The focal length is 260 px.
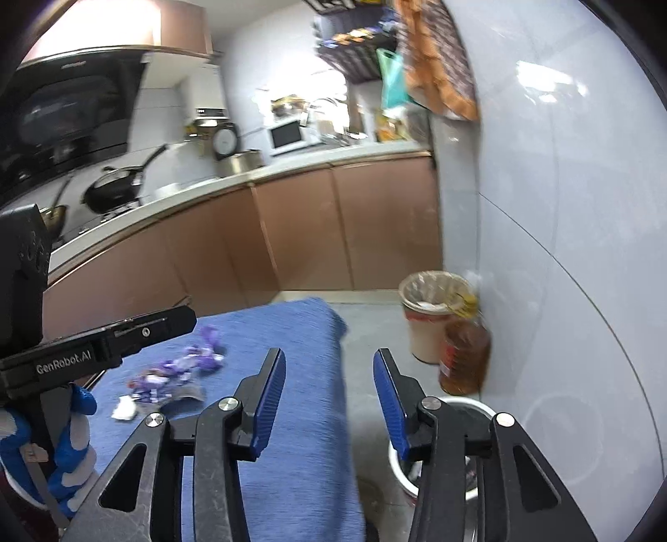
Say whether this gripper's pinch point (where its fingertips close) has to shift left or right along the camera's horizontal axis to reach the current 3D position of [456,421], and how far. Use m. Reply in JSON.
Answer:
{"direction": "right", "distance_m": 0.040}

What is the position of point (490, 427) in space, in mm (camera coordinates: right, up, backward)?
(54, -46, -63)

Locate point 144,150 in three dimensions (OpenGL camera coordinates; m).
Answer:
(-1.097, 0.818, -1.045)

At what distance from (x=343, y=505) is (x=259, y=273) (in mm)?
1230

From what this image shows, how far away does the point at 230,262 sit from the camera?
112.4 cm

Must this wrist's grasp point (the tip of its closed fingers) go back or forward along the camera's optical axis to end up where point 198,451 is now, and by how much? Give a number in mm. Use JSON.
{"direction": "back", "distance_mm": 78}

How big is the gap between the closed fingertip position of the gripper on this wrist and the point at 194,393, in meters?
0.336

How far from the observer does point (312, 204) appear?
118.9 centimetres

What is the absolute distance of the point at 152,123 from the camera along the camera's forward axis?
104.5 cm

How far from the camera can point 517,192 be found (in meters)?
0.392

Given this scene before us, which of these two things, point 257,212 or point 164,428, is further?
point 257,212

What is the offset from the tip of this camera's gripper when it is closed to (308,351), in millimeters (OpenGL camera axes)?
(-37, -71, -300)

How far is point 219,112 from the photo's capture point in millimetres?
1395

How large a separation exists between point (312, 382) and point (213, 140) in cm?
175.6

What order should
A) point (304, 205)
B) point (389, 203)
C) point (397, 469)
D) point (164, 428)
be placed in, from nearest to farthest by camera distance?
point (164, 428), point (397, 469), point (389, 203), point (304, 205)

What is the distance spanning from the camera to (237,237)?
1166 millimetres

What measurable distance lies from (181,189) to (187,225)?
0.726m

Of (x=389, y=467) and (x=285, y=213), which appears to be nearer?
(x=389, y=467)

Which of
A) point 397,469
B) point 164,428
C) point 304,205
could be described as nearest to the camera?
point 164,428

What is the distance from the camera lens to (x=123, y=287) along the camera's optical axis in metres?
0.624

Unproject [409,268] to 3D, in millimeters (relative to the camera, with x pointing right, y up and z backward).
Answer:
(390, 102, -1201)

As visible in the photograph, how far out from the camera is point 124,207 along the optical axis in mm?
815

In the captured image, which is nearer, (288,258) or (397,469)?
(397,469)

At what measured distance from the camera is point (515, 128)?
1.047 feet

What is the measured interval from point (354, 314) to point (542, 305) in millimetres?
1039

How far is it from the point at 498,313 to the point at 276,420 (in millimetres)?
633

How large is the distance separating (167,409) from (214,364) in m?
0.125
